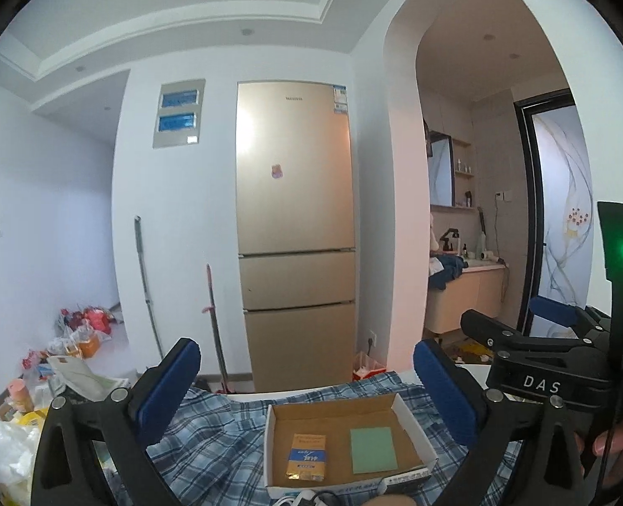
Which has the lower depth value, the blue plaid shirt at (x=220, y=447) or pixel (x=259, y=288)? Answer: blue plaid shirt at (x=220, y=447)
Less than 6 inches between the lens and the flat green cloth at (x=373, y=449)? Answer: No
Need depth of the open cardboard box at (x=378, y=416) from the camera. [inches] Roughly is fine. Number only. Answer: 16
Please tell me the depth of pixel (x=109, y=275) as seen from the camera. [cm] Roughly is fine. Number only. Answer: 271
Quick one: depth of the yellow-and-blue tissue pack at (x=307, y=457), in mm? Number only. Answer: 293
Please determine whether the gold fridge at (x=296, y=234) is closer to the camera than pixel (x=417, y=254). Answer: Yes
